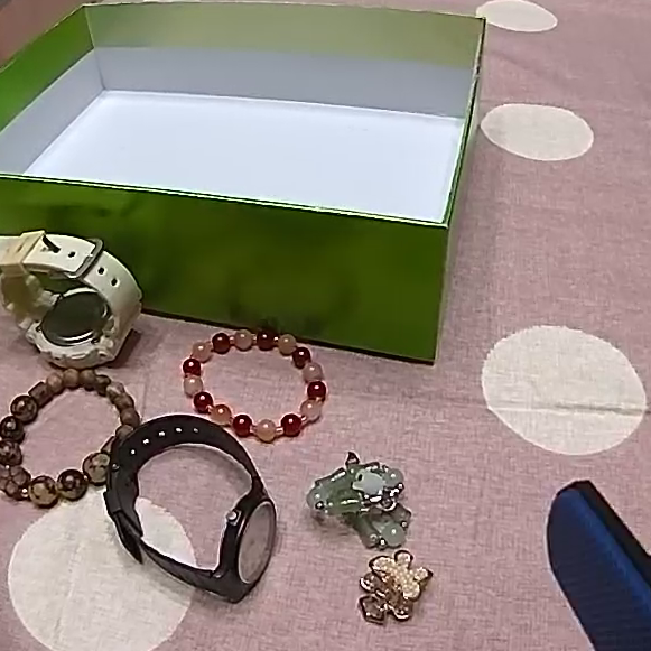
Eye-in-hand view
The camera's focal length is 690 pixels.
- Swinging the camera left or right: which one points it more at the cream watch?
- Left.
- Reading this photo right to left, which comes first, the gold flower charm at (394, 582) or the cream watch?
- The gold flower charm.
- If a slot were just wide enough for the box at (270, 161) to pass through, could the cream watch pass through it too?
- Yes.
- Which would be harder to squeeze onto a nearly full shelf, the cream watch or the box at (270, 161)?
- The box.
